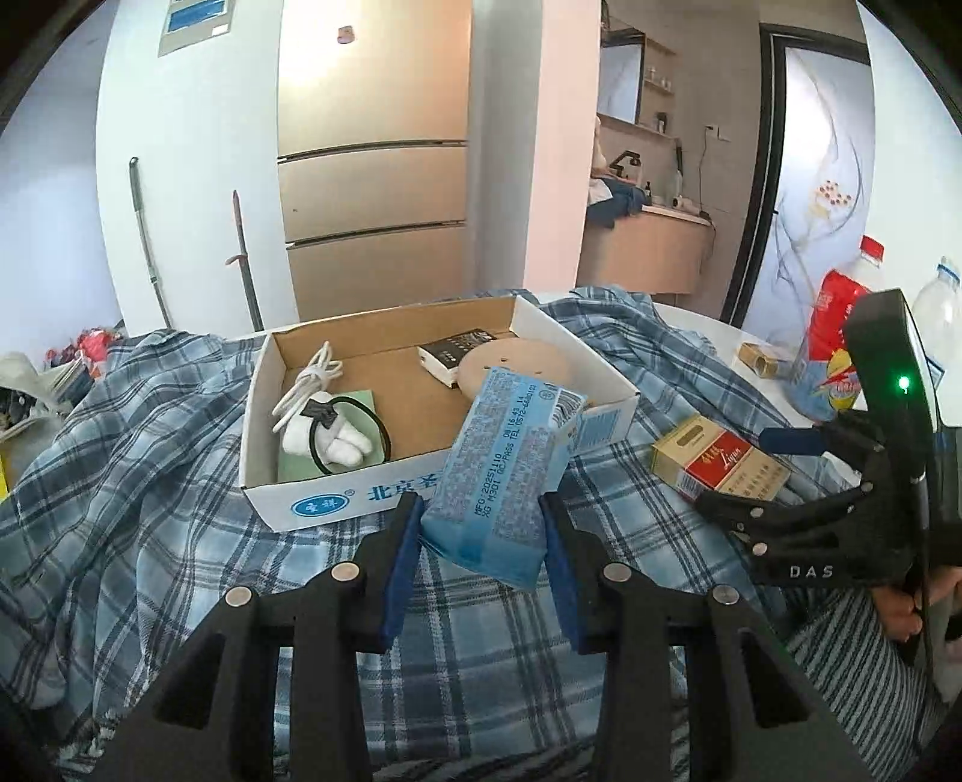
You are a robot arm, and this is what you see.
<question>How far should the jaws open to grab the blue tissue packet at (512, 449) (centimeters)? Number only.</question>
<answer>3.5</answer>
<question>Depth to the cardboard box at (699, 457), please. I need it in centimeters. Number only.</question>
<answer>20.4</answer>
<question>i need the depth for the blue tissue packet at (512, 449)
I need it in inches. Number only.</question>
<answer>4.8</answer>
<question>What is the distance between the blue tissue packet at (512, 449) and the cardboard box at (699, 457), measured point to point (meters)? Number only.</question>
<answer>0.154</answer>
